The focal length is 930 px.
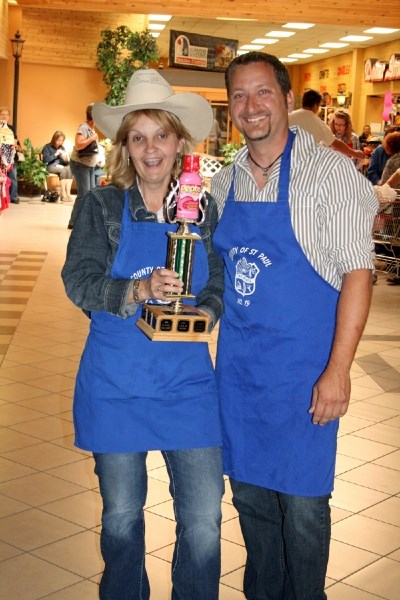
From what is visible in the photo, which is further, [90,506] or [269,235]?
[90,506]

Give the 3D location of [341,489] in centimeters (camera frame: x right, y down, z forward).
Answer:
(59, 79, 386)

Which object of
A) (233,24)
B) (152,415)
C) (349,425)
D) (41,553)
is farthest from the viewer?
(233,24)

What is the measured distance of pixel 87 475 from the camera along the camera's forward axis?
3861mm

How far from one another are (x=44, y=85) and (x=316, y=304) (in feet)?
63.1

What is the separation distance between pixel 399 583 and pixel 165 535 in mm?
829

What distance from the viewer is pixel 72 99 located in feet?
67.8

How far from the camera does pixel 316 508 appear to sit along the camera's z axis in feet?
7.93

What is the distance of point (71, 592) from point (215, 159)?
14.6 meters

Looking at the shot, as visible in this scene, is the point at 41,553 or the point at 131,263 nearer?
the point at 131,263

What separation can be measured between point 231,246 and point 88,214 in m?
0.39

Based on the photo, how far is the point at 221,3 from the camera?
13961 mm

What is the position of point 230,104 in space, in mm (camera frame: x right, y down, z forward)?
(82, -524, 2492)

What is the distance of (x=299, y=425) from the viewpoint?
239 cm

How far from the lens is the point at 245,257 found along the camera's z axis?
7.87 feet

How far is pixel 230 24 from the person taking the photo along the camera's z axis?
21.1m

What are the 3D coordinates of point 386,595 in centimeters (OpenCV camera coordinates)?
(59, 93, 293)

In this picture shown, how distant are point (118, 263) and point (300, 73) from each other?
29418mm

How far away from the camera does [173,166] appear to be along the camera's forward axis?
241 cm

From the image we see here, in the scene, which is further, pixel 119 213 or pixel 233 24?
pixel 233 24

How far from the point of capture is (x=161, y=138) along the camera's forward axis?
7.72 ft

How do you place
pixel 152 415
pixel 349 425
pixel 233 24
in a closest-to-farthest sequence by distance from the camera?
1. pixel 152 415
2. pixel 349 425
3. pixel 233 24

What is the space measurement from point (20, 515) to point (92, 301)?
148 centimetres
